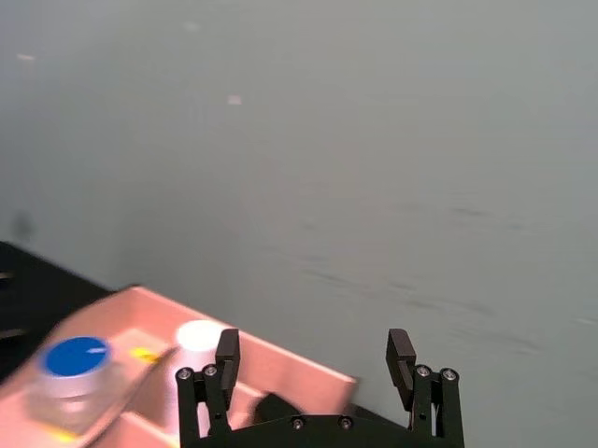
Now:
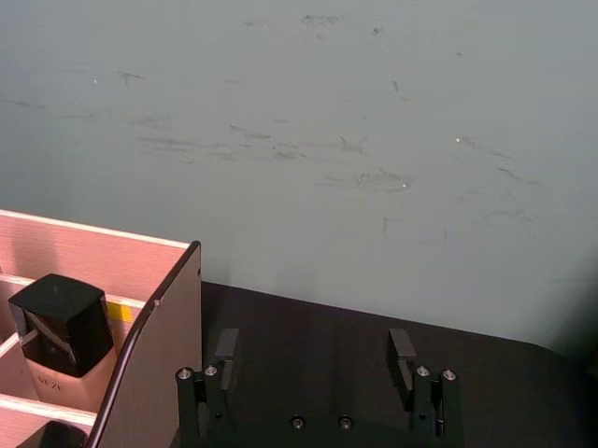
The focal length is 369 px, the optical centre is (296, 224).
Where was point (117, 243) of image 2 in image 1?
[296, 365]
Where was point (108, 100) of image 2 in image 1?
[288, 240]
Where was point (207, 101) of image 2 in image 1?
[364, 253]
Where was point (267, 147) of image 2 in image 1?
[407, 295]
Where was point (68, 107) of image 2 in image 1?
[257, 240]
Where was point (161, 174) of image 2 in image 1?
[314, 299]
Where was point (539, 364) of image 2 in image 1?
out of view
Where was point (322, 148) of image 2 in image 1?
[455, 305]
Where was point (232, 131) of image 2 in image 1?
[379, 278]
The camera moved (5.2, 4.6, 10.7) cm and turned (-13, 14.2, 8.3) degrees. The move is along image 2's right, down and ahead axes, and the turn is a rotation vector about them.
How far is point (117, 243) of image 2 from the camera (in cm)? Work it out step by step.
Match in image 1: (296, 365)
Lens distortion: small
With the camera's turn undone = (296, 365) rotated by (13, -14.2, -8.3) degrees = (219, 283)
Shift in x = 219 - 117 = 102 px
Pixels from centre = 219 - 296 = -77 px
Depth = (focal length · move right - pixels from centre · move ahead) / shift = (369 · 5.2 - (-77) · 10.7) / 102 = (1918.8 - (-823.9)) / 102 = 2742.7 / 102 = 26.9 cm
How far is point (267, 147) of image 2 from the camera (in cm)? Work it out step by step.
Match in image 1: (407, 295)
Lens distortion: small
With the camera's turn undone = (407, 295) rotated by (13, -14.2, -8.3) degrees = (314, 200)
Shift in y = 200 - 147 = 53 px
Pixels from centre = 200 - 224 = -24 px
Depth = (focal length · move down - pixels from centre · move ahead) / shift = (369 · 4.6 - (-24) · 10.7) / 53 = (1697.4 - (-256.8)) / 53 = 1954.2 / 53 = 36.9 cm
